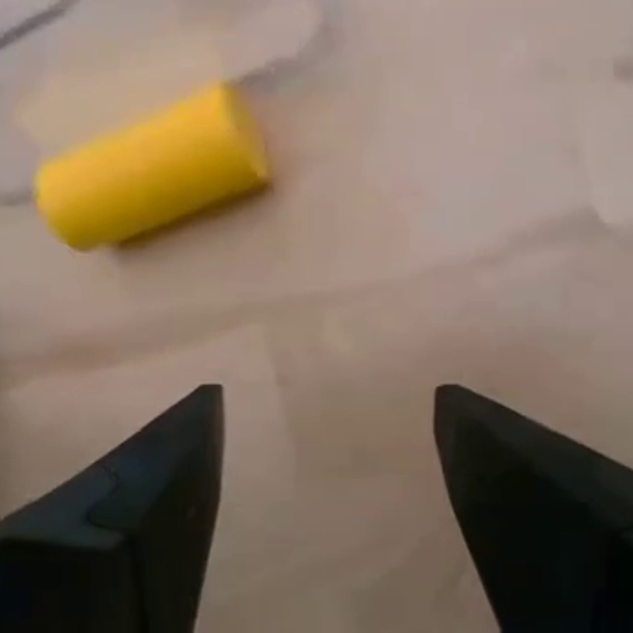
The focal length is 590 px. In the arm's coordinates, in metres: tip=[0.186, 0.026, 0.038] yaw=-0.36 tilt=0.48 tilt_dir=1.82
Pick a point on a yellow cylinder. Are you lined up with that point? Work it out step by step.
Yellow cylinder: pixel (155, 165)
Spot straight below the gripper: (362, 390)
Offset right in the image ≈ -0.053 m
Offset up in the image ≈ 0.060 m
Image right, in the arm's axes = (cos(yaw), sin(yaw)) = (cos(-0.36), sin(-0.36)) = (0.936, -0.352)
Image up, in the arm's axes = (-sin(yaw), cos(yaw)) = (0.352, 0.936)
Move = offset right · image right + offset up · image up = -0.053 · (0.936, -0.352) + 0.060 · (0.352, 0.936) = (-0.028, 0.075) m
New position = tip + move = (0.186, 0.026) + (-0.028, 0.075) = (0.158, 0.101) m
Length of the move = √((-0.028)² + 0.075²) = 0.080 m
Lined up (within 0.02 m)? 0.080 ≥ 0.02, so no
